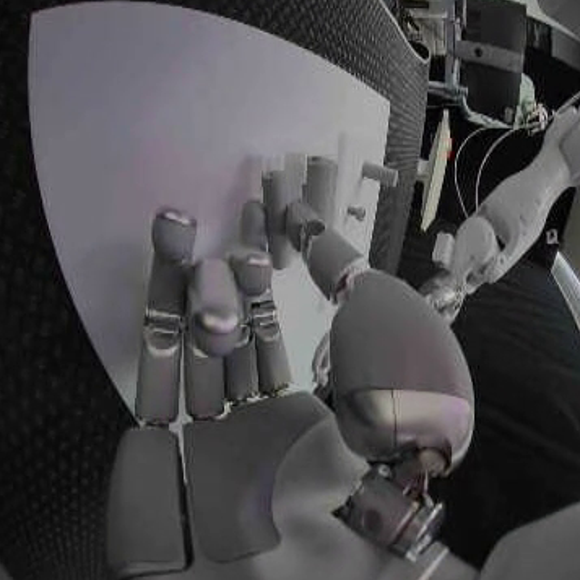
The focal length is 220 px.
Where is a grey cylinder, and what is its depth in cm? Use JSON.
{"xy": [322, 171], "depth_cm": 14.9}
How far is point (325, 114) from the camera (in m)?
0.175
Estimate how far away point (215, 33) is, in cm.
8.6
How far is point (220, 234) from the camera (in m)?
0.131
